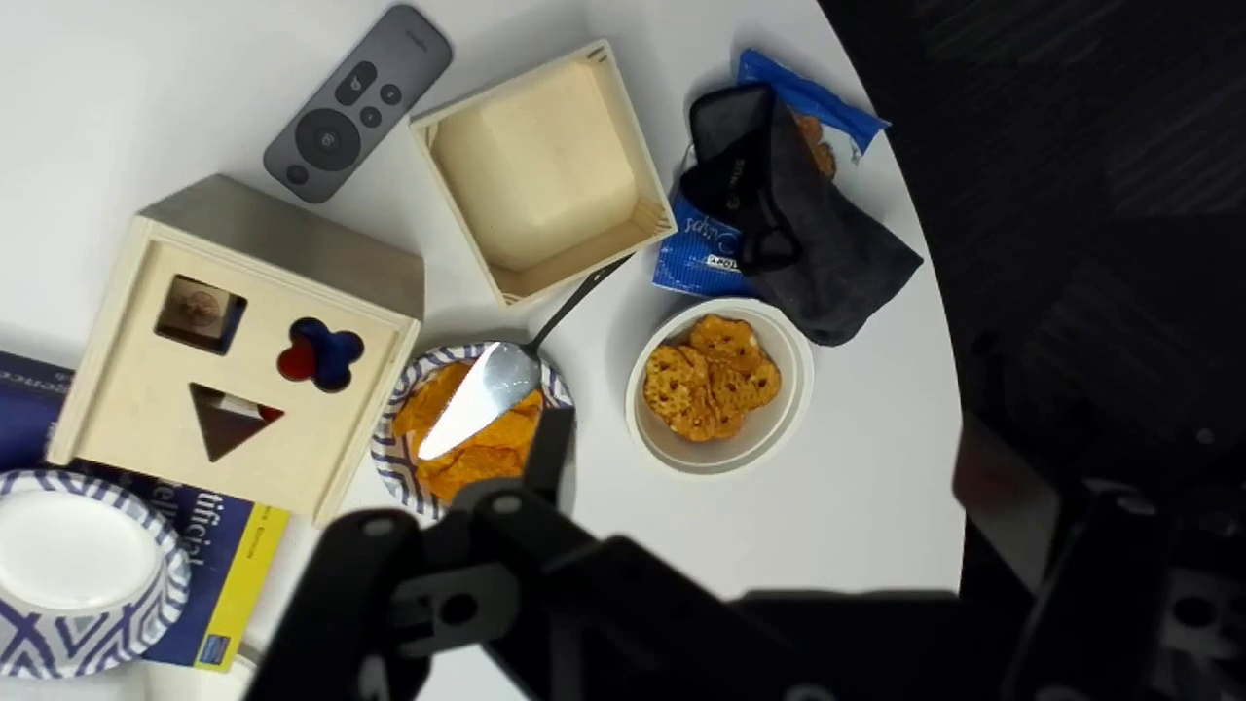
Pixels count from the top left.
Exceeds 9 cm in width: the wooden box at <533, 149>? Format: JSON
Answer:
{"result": true}
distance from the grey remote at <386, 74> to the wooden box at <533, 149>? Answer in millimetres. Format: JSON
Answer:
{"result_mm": 105}
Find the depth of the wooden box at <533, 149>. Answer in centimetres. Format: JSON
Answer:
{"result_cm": 50.1}
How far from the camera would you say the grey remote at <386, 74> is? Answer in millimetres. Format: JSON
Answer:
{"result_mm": 457}
